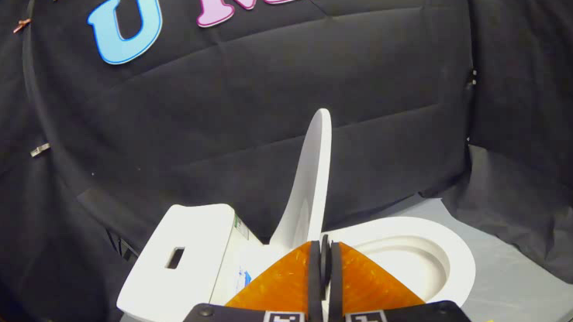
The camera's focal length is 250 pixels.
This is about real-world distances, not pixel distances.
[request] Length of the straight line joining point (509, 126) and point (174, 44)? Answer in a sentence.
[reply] The segment joining point (509, 126) and point (174, 44) has a length of 130 centimeters.
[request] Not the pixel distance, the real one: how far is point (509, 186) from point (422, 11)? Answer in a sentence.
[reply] The distance separating point (509, 186) and point (422, 11) is roughly 95 centimeters.
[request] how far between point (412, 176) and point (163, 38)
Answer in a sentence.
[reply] Measured in 3D, the distance from point (412, 176) to point (163, 38) is 119 centimeters.
